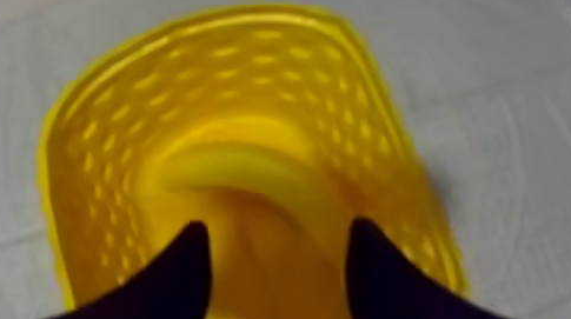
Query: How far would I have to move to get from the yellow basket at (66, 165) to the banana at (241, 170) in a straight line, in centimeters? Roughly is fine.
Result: It's about 12 cm.
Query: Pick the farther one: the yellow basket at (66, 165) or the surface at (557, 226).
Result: The surface at (557, 226) is the more distant one.
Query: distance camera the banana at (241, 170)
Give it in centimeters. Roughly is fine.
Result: Depth: 31 cm.
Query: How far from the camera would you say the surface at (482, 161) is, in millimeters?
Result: That's 318 mm.
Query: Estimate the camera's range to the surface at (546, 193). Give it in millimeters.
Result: It's roughly 310 mm from the lens.
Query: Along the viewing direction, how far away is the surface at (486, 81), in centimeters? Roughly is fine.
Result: I'd say 34 cm.
